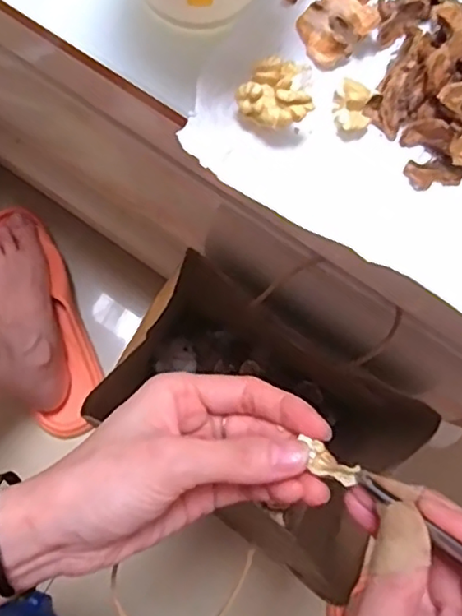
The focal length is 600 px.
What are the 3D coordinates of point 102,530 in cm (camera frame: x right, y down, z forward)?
(-5.2, 8.8, 24.5)

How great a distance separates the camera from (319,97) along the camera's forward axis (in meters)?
0.246

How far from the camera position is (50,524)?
24.5cm

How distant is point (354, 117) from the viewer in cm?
23.8

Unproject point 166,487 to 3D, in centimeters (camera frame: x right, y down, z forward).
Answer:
(-2.6, 7.1, 24.5)

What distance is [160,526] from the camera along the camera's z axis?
0.279 meters

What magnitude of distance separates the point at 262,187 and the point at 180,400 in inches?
4.11

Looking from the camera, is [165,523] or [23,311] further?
[23,311]

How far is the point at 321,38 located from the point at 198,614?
63.1cm

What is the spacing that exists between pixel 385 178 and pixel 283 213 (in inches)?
1.73

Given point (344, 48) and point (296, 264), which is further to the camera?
point (296, 264)

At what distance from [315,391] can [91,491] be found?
1.465 ft

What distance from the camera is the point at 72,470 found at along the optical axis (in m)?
0.250

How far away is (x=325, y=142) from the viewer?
0.798ft

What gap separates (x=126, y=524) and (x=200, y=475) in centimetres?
3.5

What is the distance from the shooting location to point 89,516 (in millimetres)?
243

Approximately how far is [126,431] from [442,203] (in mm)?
161

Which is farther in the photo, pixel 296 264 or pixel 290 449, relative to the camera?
pixel 296 264

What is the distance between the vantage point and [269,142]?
24.2 centimetres

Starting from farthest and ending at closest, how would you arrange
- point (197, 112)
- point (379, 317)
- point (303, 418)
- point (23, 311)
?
point (23, 311)
point (379, 317)
point (303, 418)
point (197, 112)

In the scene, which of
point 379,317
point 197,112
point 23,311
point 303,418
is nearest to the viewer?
point 197,112

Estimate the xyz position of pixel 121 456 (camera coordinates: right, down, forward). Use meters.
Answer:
(-0.045, 0.060, 0.248)

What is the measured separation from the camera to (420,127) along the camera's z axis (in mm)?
240
